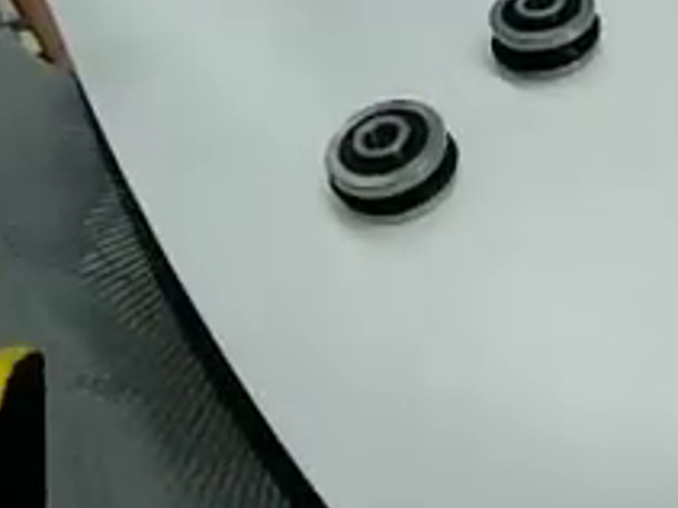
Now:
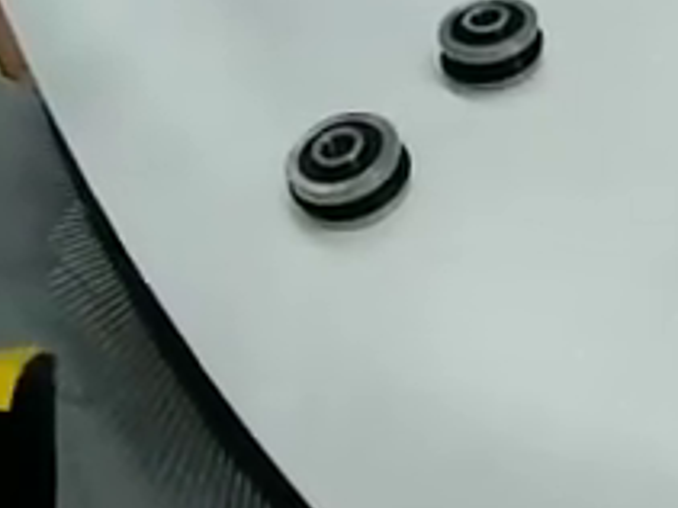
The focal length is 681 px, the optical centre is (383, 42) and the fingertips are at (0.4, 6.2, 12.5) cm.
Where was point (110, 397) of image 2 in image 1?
[140, 389]
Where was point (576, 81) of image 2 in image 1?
[629, 70]
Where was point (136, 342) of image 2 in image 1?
[167, 332]
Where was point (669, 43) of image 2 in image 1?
out of view
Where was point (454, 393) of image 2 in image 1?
[493, 397]
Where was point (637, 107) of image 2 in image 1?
out of view
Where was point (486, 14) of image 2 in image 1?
out of view
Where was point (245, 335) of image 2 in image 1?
[277, 330]
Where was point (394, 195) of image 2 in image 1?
[440, 188]
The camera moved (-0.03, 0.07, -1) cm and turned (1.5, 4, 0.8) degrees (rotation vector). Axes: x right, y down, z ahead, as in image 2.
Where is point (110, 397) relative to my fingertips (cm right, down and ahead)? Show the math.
Same point in image 1: (140, 389)
Lens distortion: too large to triangulate
Depth by eye ≈ 19.6 cm
Right of the camera ≈ -9.3 cm
Down from the camera ≈ 12.1 cm
From the fingertips = (right, down, depth) - fingertips = (-9.3, 12.1, 19.6) - (0.4, 6.2, 12.5) = (-9.7, 5.9, 7.1) cm
Is that point where the fingertips would close? no
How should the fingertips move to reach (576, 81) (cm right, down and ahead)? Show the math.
Same point in image 1: (629, 70)
Lens distortion: small
Without the rotation = (629, 70) rotated by (-1.5, -4, -0.8) degrees = (577, 84)
Shift in y = 84 - 81 = 3 px, too small to triangulate
Depth by eye ≈ 26.0 cm
Right of the camera ≈ 7.6 cm
Down from the camera ≈ 1.5 cm
From the fingertips = (right, down, depth) - fingertips = (7.6, 1.5, 26.0) - (0.4, 6.2, 12.5) = (7.2, -4.7, 13.5) cm
Is that point where the fingertips would close? no
